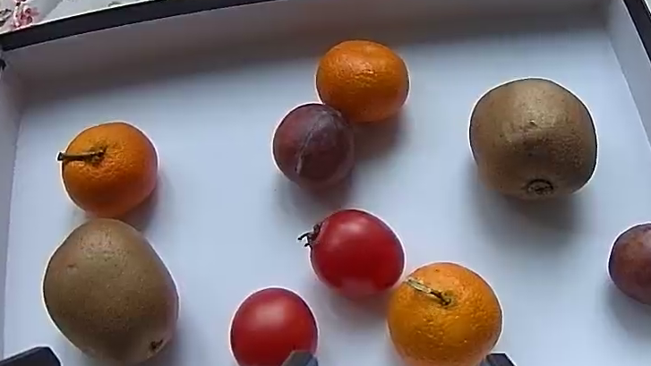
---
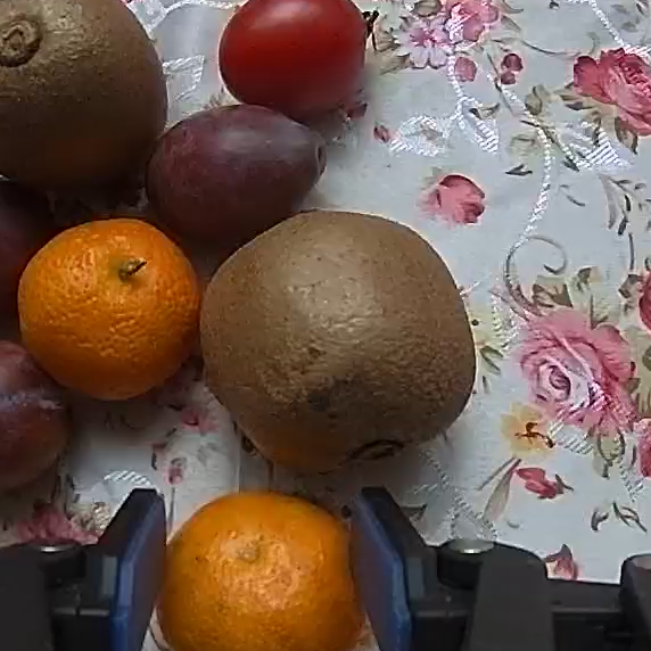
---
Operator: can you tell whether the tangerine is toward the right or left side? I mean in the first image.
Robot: right
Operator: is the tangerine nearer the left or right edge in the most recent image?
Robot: left
